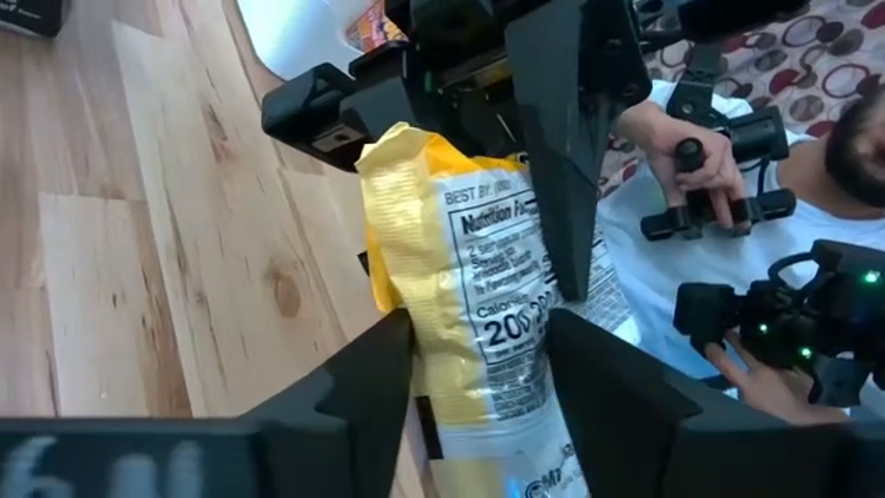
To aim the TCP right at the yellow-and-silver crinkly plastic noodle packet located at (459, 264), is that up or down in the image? up
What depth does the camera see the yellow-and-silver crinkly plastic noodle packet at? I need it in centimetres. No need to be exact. 9
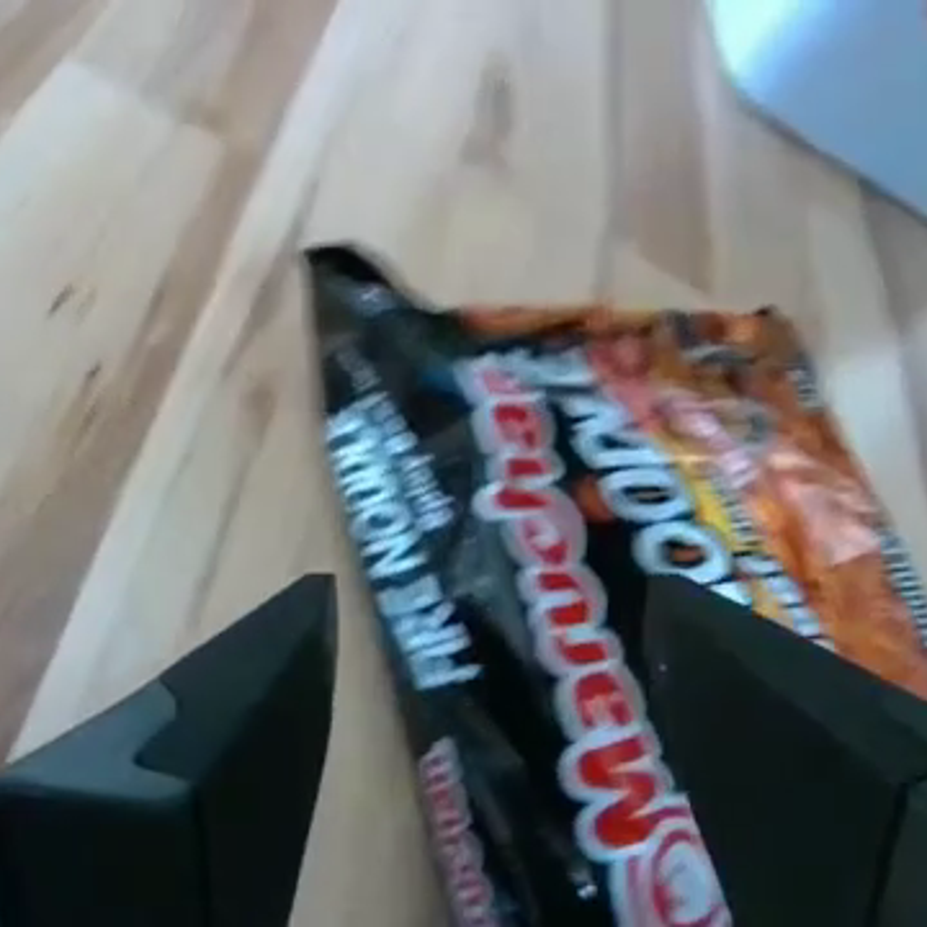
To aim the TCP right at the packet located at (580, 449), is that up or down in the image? up
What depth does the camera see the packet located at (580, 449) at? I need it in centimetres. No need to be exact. 14
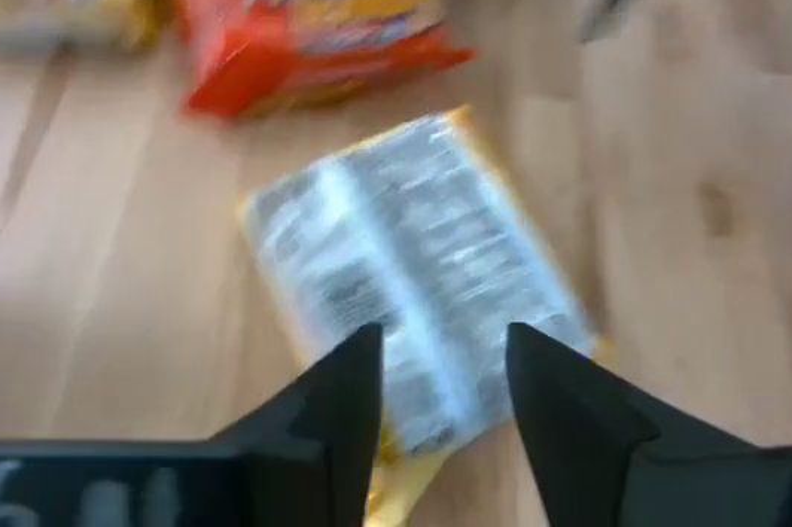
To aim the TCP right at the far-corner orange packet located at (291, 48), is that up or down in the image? up
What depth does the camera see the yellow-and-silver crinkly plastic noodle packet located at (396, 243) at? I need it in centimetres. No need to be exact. 19
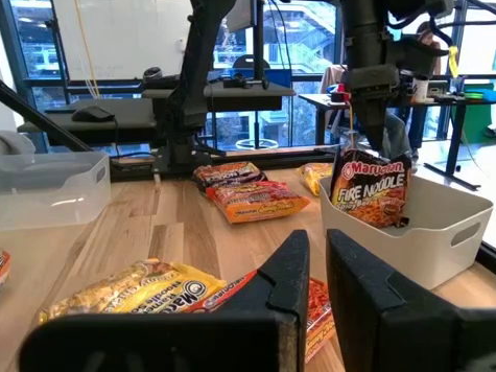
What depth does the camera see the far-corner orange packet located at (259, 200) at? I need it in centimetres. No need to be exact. 53
